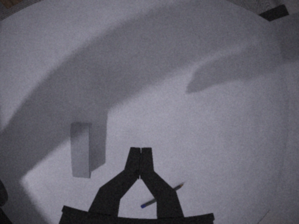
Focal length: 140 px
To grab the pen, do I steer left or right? right
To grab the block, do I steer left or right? left
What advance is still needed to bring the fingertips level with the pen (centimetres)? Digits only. 2.4
